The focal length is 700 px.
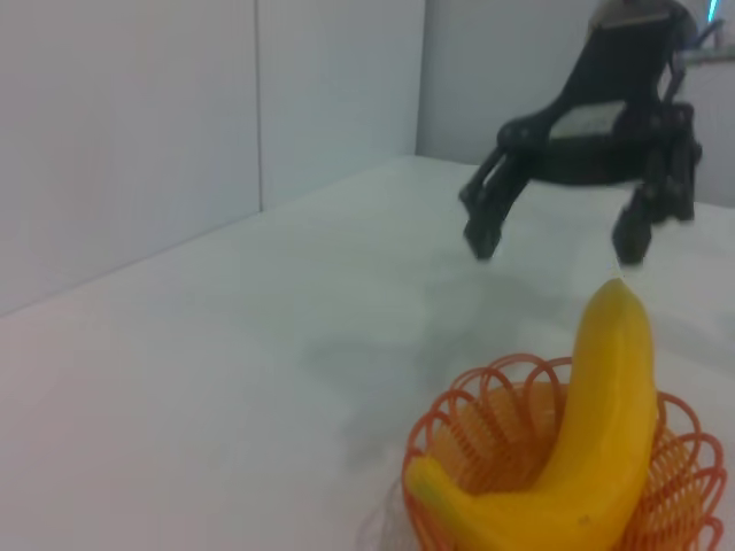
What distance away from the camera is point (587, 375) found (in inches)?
13.03

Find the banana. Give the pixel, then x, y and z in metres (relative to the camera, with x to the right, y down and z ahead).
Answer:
(590, 436), at (0.098, 0.067, 0.300)

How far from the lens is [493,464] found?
32.8cm

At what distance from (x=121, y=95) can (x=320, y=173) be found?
0.30 m

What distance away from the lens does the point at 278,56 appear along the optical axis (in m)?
0.68

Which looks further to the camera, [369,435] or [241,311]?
[241,311]

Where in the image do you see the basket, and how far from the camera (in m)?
(459,442), 0.326 m

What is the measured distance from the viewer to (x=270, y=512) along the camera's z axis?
32.7 centimetres

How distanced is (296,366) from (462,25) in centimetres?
62.8

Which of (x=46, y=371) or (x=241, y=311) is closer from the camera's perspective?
(x=46, y=371)

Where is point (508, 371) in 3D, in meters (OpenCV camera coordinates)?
(0.091, 0.057, 0.431)

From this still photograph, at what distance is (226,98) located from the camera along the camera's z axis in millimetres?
629

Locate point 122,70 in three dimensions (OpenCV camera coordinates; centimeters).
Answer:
(-17.5, -15.4, 52.1)

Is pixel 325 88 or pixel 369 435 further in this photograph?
pixel 325 88

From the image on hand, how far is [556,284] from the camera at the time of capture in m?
0.58

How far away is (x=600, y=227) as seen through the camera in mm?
718

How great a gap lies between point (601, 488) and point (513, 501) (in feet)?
0.13

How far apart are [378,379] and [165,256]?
0.843 ft

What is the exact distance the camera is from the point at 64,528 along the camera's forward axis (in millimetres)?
313
